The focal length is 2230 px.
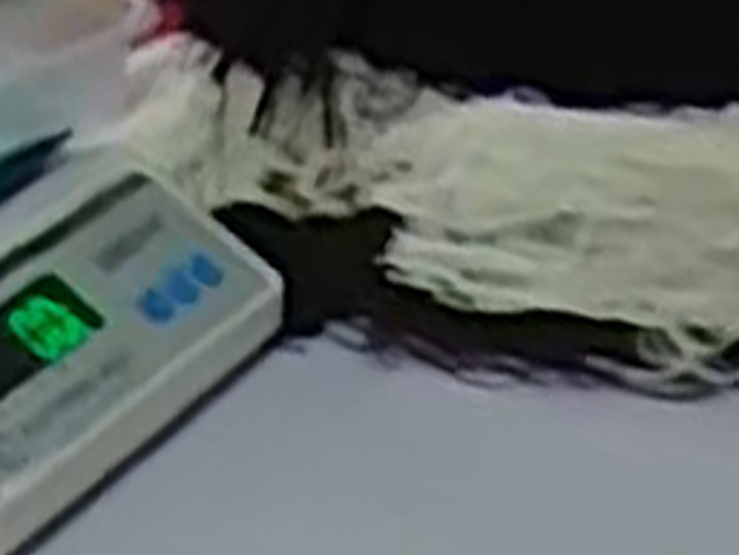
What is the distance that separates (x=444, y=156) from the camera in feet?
2.798

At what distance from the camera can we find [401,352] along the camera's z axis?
81.4 centimetres

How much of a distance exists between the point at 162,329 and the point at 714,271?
0.206 metres

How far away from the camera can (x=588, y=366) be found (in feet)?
2.667

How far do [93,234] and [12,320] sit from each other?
0.159 feet

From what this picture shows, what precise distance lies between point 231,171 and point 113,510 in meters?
0.227

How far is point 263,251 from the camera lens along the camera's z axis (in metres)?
0.815

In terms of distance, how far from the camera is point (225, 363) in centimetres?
77.8

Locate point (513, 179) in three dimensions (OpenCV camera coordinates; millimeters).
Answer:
(53, -36, 834)

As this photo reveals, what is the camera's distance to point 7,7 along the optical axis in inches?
32.25

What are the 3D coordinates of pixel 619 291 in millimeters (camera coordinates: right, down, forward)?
(90, 5, 817)

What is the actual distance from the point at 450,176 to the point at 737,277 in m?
0.112

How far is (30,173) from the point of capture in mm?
772

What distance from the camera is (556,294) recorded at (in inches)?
32.26

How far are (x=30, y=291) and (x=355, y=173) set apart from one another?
0.193m

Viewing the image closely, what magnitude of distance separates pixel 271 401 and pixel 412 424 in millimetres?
52

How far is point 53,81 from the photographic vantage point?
82.1cm

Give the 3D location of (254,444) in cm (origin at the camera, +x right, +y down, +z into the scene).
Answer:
(-3.9, 5.7, 76.0)
